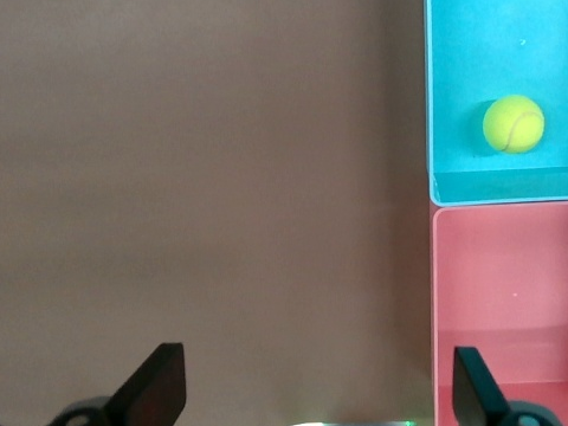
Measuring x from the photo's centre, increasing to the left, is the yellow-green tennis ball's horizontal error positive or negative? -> Negative.
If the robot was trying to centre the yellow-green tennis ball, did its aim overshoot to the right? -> No.
